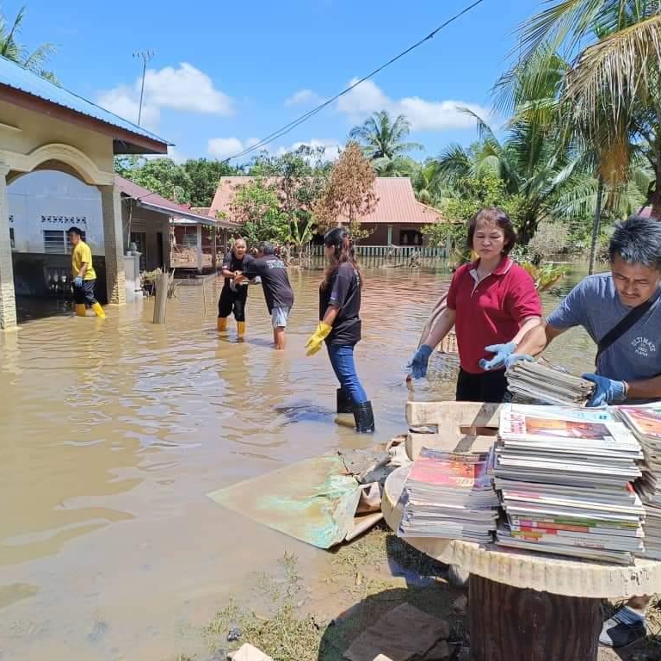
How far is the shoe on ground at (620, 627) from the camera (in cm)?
256.4
